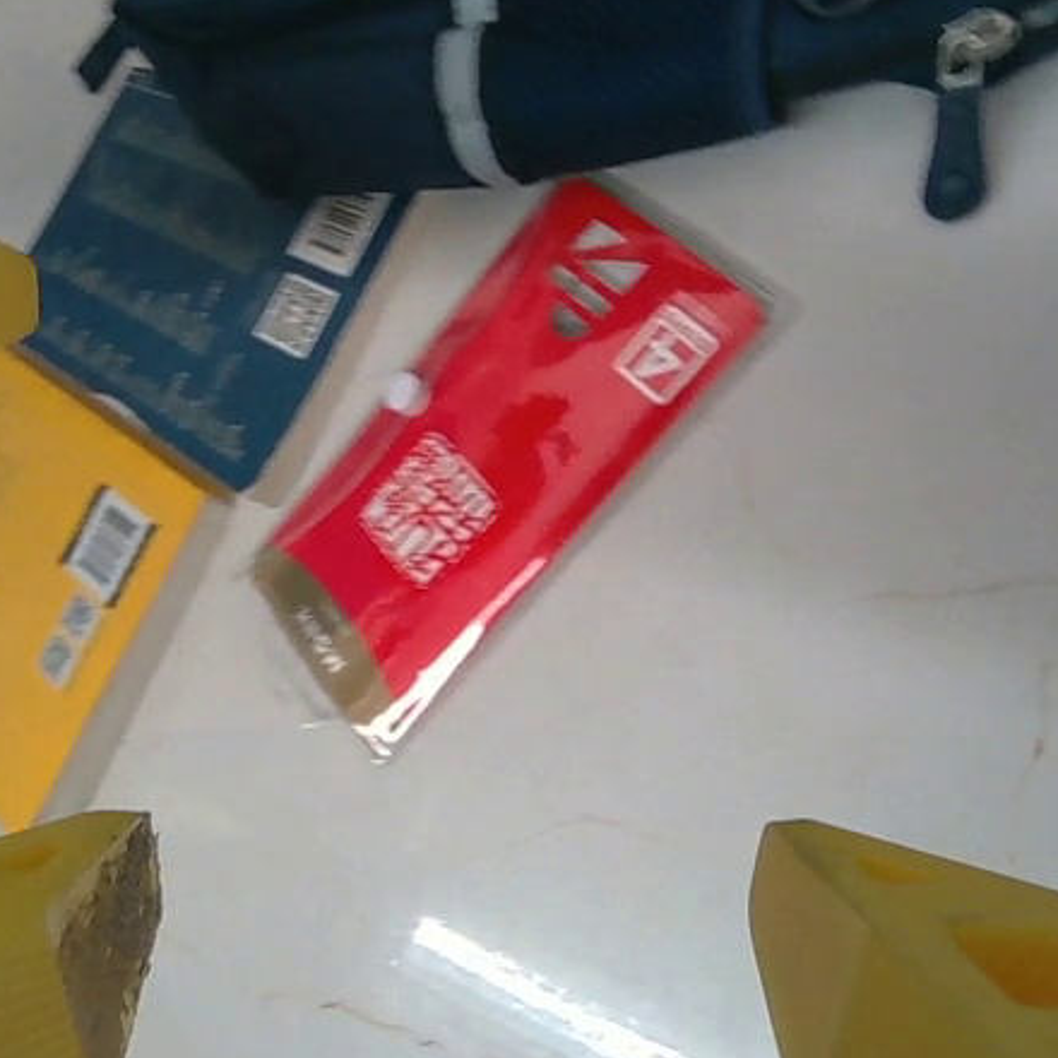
**With pixel columns counted from the left edge, is the book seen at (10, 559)'s column minus the centre column positive or negative?**
negative

**To set a cup down right next to the book, which side of the image should it go on, left or right?**
left

